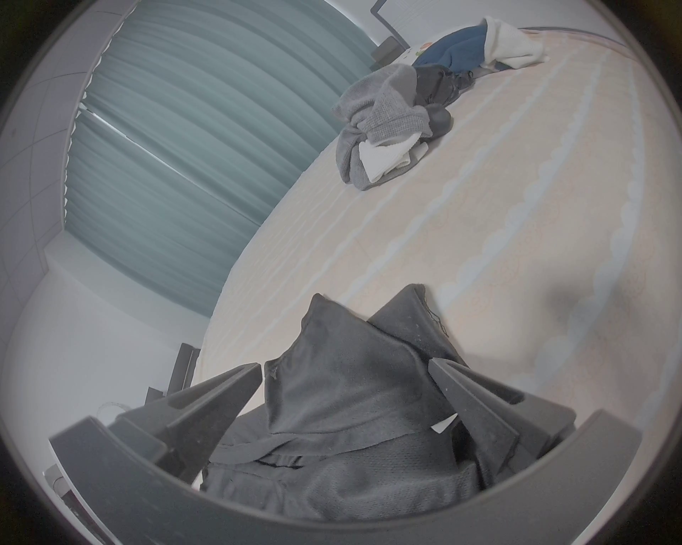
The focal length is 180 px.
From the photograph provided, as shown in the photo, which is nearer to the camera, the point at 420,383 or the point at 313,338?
the point at 420,383

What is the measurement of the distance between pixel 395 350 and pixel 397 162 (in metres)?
0.232

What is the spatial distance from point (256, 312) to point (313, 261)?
22.2 centimetres

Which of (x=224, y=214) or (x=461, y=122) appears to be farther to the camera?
(x=224, y=214)

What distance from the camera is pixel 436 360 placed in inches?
3.32

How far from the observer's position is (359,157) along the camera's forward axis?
0.285 metres

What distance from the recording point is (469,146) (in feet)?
0.532

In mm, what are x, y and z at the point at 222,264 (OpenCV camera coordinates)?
(-1223, -80, 1707)

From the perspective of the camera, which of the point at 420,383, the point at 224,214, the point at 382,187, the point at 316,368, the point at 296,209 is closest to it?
the point at 420,383

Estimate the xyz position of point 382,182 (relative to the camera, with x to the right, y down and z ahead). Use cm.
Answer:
(6.4, -13.6, 25.8)

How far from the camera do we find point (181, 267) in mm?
1590

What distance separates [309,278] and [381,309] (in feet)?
0.530

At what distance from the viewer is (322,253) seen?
295 millimetres

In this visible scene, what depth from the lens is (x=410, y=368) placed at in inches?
4.18

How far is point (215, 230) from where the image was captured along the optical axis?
1.463 metres

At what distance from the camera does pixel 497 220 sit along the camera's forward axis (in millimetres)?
113

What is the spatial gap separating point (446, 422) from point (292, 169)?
1.577 metres

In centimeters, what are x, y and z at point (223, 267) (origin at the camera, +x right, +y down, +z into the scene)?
(-122.2, -5.8, 172.6)

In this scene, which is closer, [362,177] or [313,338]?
[313,338]

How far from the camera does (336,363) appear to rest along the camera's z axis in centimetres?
15.5

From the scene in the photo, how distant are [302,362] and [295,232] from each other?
35.7cm

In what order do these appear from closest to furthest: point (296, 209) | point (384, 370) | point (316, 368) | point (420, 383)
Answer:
point (420, 383)
point (384, 370)
point (316, 368)
point (296, 209)

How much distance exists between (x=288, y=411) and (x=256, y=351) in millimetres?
183
